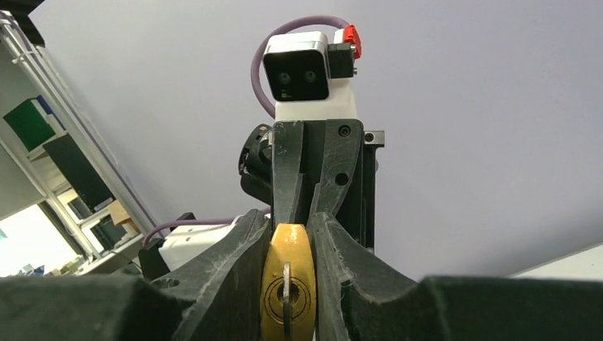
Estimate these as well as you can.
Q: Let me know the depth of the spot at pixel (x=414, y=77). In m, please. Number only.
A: 0.648
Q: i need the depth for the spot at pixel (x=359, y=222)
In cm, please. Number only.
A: 22.5
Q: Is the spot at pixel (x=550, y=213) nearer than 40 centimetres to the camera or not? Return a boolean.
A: False
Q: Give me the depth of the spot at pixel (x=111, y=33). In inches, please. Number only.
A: 26.7
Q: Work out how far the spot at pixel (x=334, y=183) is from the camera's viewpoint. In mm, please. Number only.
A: 207
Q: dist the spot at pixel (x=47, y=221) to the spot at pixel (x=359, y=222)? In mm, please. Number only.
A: 3256
